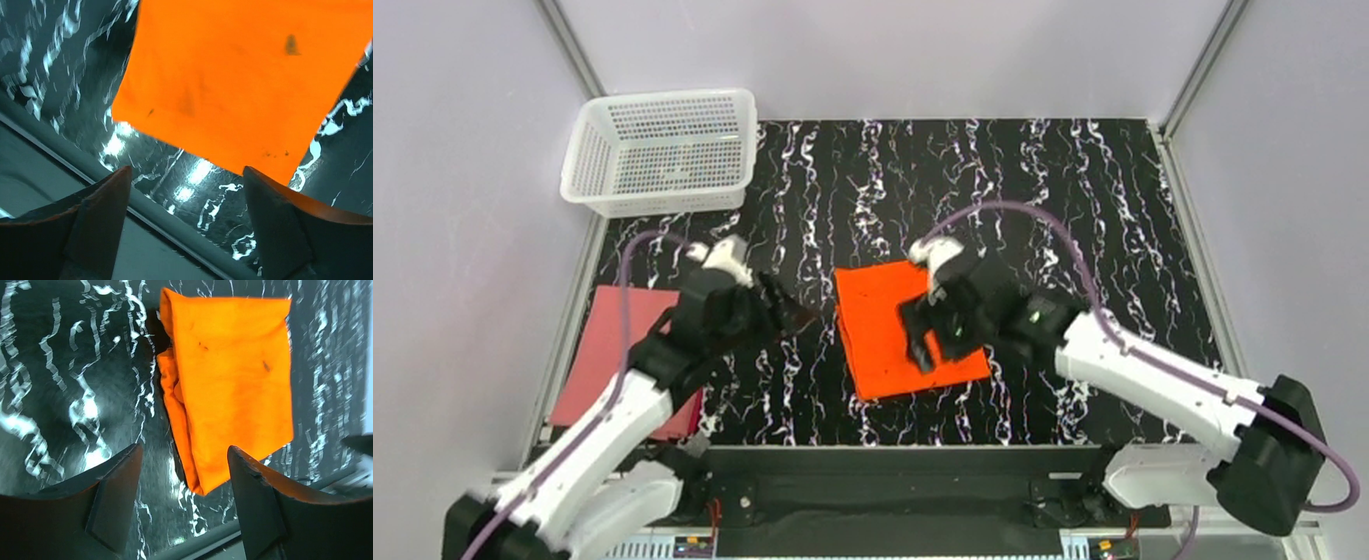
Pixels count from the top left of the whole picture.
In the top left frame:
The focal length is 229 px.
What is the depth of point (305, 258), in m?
0.071
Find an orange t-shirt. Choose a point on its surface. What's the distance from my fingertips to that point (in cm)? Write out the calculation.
Where the fingertips would meet: at (185, 172), depth ≈ 14.9 cm
Orange t-shirt: at (245, 75), depth ≈ 22.5 cm
Ahead = object depth − fingertip depth = 22.5 − 14.9 = 7.6 cm
Right of the fingertips ≈ 5.7 cm
Down from the fingertips ≈ -8.5 cm
Straight-line distance = √(ahead² + right² + down²) = √(7.6² + 5.7² + (-8.5)²) = 12.7 cm
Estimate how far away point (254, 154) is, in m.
0.244
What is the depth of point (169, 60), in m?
0.235
